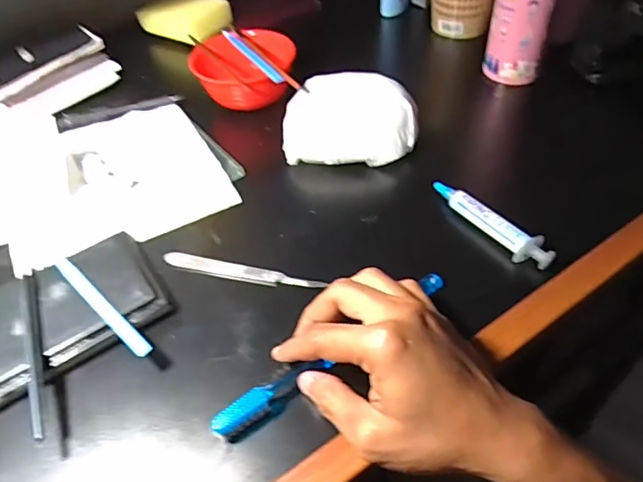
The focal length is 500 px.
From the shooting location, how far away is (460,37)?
622 mm

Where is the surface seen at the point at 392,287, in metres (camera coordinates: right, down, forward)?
(0.045, 0.030, 0.321)

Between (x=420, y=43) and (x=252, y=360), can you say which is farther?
(x=420, y=43)

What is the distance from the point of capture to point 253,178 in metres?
0.484

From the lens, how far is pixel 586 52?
0.549 m

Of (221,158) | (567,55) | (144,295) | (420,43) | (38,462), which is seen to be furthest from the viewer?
(420,43)

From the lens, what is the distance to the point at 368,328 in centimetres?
27.8

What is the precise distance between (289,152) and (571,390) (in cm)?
42.5

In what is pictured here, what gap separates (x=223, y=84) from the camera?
0.535 metres

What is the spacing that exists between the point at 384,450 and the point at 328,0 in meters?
0.637

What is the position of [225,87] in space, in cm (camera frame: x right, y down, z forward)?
(-10.2, -16.3, 53.7)

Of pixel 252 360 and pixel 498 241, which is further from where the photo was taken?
pixel 498 241

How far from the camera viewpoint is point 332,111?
18.99 inches

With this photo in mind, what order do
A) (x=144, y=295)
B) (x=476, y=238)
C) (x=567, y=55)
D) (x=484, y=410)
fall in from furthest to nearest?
(x=567, y=55) → (x=476, y=238) → (x=144, y=295) → (x=484, y=410)

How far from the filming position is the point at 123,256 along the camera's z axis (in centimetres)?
39.8

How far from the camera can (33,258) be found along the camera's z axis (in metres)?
0.411

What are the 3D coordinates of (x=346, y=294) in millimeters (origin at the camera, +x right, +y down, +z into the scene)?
(16, 33, 314)

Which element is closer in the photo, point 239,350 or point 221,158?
point 239,350

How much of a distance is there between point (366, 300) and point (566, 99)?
1.445ft

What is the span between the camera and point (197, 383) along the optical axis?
0.342 meters

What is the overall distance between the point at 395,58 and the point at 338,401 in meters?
0.569

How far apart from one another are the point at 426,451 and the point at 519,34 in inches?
16.90

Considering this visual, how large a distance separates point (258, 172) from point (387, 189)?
0.411ft
